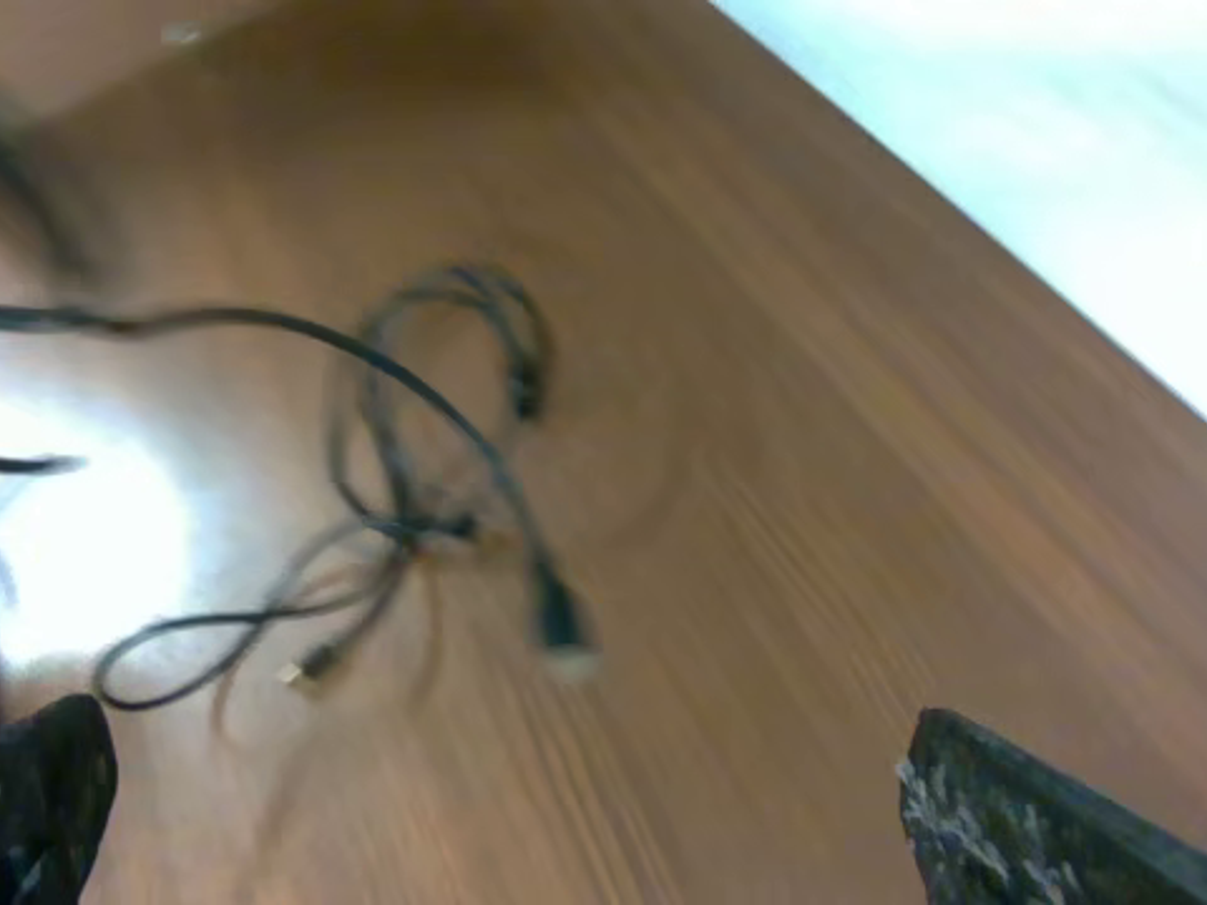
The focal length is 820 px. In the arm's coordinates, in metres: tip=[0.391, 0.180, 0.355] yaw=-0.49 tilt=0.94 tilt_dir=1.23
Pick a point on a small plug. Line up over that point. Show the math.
Small plug: at (569, 649)
Spot straight below the gripper: (656, 864)
Gap right in the picture ≈ -0.042 m
Gap up in the picture ≈ 0.110 m
Picture right, in the arm's axes = (cos(yaw), sin(yaw)) = (cos(-0.49), sin(-0.49)) = (0.882, -0.471)
Picture up, in the arm's axes = (-sin(yaw), cos(yaw)) = (0.471, 0.882)
Move = gap right × picture right + gap up × picture up = -0.042 × (0.882, -0.471) + 0.110 × (0.471, 0.882) = (0.015, 0.117) m
New position = tip + move = (0.391, 0.180) + (0.015, 0.117) = (0.406, 0.297) m
Length of the move = √(0.015² + 0.117²) = 0.118 m
Lined up before moving (within 0.02 m)? 0.118 ≥ 0.02, so no
